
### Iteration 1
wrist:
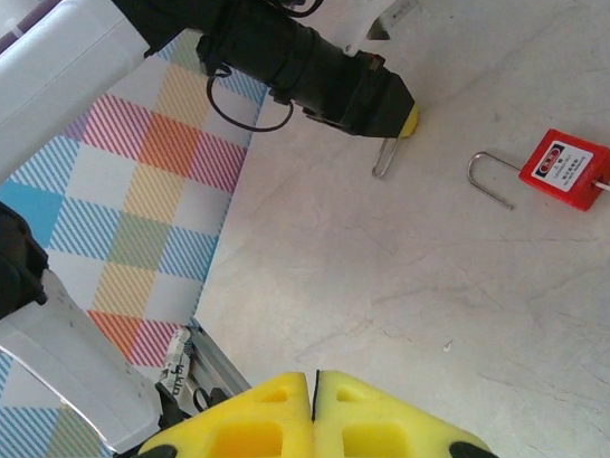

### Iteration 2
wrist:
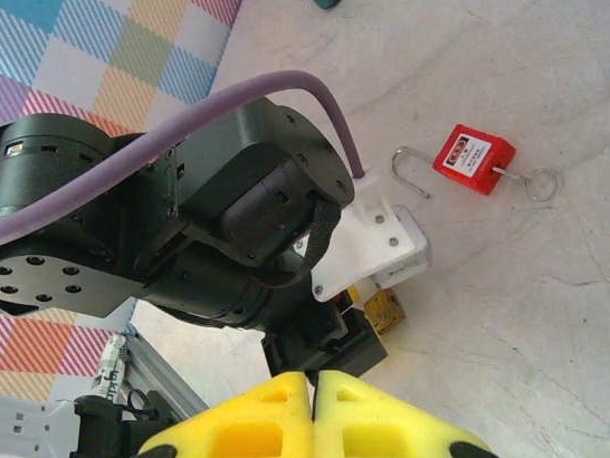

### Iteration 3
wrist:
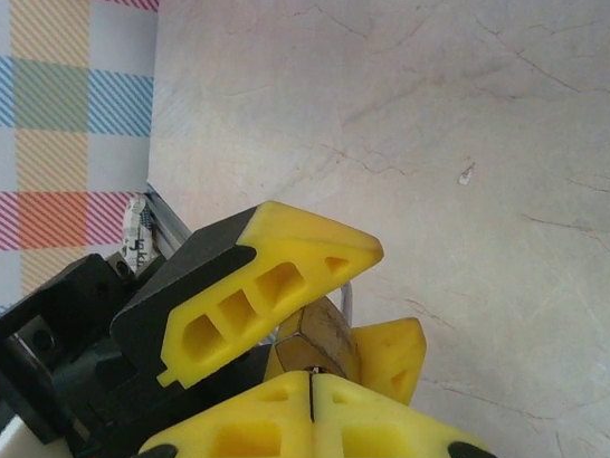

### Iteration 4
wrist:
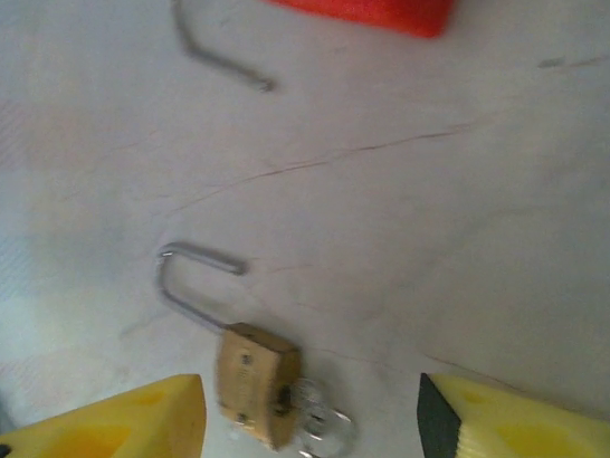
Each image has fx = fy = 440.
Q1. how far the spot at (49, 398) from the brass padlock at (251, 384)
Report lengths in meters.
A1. ~0.275 m.

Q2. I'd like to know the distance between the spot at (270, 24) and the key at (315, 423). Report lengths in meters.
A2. ~0.115 m.

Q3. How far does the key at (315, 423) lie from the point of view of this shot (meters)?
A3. ~0.125 m.

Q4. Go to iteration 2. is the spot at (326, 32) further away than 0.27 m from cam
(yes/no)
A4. Yes.

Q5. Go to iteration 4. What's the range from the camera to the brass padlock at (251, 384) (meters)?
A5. ~0.125 m.

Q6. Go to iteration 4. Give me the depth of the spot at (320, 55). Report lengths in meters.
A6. ~0.112 m.

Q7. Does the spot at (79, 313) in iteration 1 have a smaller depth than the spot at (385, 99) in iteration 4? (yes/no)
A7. No.

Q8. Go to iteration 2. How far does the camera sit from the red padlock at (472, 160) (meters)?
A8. ~0.315 m.

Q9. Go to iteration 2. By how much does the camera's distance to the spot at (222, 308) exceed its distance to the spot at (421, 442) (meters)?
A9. ~0.174 m.

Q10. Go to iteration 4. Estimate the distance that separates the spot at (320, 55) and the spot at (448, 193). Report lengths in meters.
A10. ~0.050 m.

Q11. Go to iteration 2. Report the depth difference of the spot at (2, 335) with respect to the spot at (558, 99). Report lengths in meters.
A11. ~0.381 m.

